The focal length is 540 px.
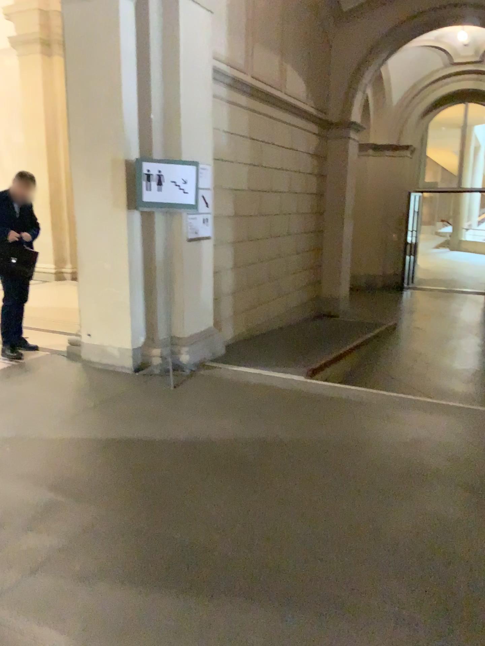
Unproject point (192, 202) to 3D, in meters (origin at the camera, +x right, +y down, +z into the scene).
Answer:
(-0.42, -0.98, 4.40)

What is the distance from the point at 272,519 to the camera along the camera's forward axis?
2588 millimetres

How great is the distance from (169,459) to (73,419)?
0.95 metres

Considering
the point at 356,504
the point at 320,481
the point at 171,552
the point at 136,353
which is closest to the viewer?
the point at 171,552

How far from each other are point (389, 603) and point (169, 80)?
4042 millimetres

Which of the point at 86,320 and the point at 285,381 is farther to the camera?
the point at 86,320

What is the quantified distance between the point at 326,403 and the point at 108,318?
2062mm

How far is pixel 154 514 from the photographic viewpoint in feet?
8.58

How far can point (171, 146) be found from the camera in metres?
4.55

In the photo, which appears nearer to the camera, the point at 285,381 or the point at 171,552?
the point at 171,552

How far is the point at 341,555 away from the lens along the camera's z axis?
2.34 meters

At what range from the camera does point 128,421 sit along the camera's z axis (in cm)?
372

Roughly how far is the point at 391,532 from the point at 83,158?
3695mm

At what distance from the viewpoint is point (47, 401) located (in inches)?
159

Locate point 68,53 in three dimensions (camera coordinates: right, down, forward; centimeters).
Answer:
(-144, -221, 443)

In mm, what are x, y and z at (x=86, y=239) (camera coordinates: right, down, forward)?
(-1365, -705, 4656)

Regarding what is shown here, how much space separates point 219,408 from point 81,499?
4.66ft

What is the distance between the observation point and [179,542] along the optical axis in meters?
2.41

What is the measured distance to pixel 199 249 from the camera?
4824 mm

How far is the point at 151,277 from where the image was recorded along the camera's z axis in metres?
4.74

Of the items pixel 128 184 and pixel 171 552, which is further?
pixel 128 184

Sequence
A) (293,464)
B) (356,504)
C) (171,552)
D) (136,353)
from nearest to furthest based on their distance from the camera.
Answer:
(171,552), (356,504), (293,464), (136,353)

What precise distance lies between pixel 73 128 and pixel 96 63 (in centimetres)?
55
